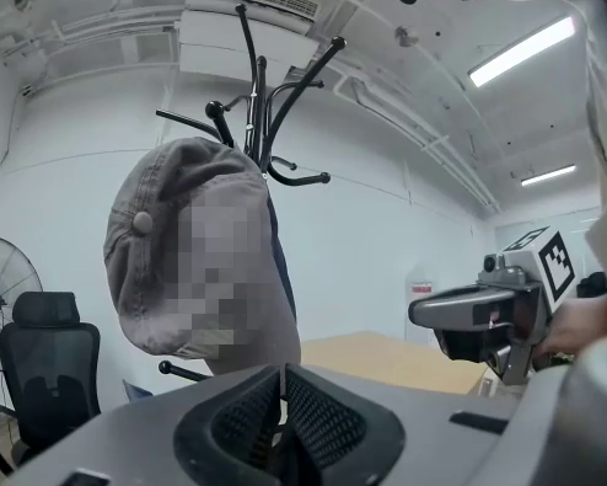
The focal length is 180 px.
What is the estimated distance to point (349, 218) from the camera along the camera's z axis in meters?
1.683

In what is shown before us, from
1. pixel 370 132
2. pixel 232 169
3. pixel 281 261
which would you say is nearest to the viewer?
pixel 232 169

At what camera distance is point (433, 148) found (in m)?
2.084

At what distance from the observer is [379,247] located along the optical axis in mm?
1793

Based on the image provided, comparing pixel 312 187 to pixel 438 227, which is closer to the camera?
pixel 312 187

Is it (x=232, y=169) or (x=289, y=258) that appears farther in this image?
(x=289, y=258)

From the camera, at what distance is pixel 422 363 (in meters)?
0.782

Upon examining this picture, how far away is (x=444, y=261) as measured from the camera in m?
2.423

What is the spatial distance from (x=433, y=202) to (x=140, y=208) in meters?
3.229

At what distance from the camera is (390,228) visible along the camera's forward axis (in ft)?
6.329

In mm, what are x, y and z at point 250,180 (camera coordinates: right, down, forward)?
(-47, -58, 162)

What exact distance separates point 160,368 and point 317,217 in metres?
1.438

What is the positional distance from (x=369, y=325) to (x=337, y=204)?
3.694 ft

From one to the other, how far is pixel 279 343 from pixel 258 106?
1.285ft

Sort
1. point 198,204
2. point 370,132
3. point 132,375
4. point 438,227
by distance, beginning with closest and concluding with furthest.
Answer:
point 198,204 → point 132,375 → point 370,132 → point 438,227

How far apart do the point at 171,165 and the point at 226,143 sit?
10.0 centimetres

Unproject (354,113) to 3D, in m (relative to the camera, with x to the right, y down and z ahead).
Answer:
(0.652, -1.587, 2.088)

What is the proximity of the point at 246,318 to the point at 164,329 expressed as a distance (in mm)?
57

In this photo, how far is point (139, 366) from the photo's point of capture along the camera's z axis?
0.703 meters

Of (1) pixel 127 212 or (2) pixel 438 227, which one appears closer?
(1) pixel 127 212

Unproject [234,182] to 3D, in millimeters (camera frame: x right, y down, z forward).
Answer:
(-59, -54, 153)

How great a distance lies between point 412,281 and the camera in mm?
1961

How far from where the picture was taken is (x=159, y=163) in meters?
0.120
